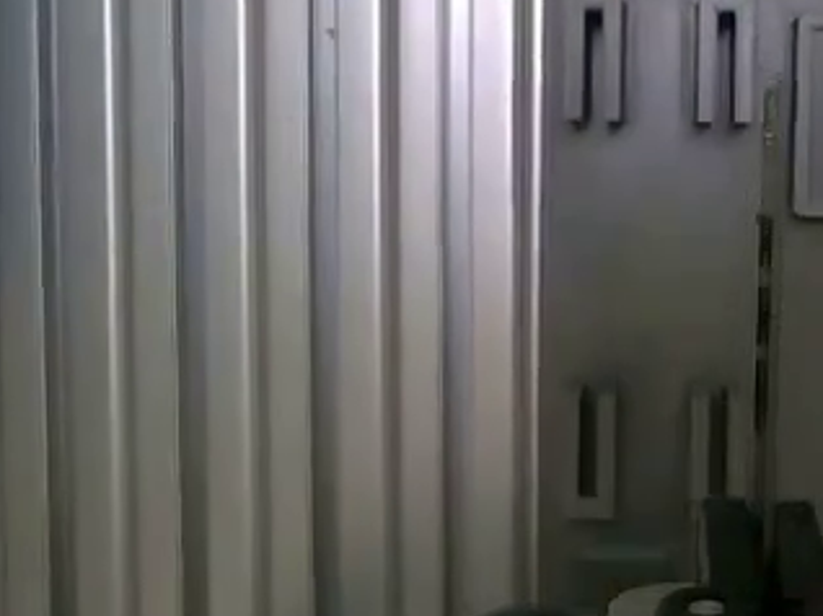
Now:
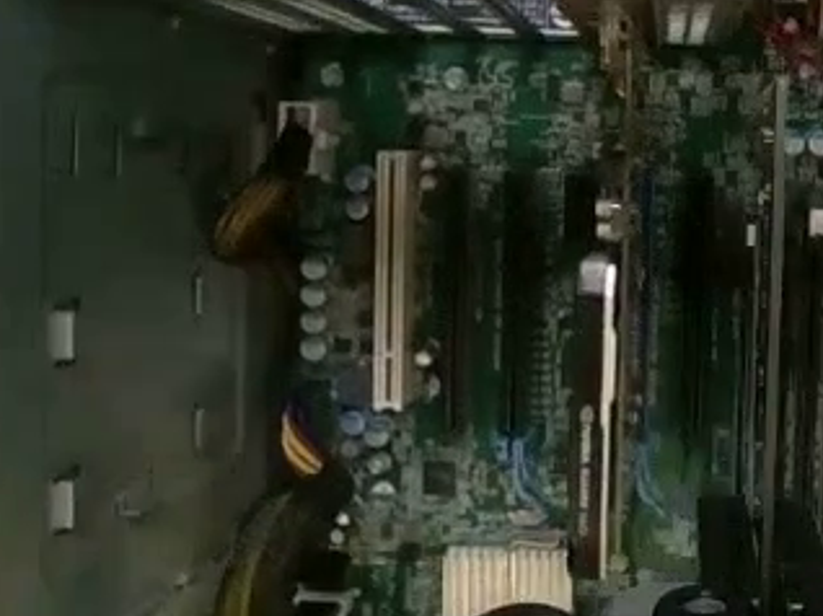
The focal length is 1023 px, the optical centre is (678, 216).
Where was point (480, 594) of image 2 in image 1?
out of view
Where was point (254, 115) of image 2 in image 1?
out of view
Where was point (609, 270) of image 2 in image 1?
out of view
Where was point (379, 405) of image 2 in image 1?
out of view
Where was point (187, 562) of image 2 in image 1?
out of view
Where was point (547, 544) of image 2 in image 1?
out of view
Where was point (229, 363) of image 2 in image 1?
out of view
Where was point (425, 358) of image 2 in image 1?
out of view
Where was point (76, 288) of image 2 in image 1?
out of view
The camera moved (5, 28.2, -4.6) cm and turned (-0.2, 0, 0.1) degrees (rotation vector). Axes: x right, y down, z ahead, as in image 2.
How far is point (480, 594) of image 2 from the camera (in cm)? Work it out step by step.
In image 1: out of view, so can't triangulate
Depth by eye ≈ 34.5 cm
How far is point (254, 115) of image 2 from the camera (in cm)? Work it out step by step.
In image 1: out of view, so can't triangulate
Depth by eye ≈ 32.4 cm
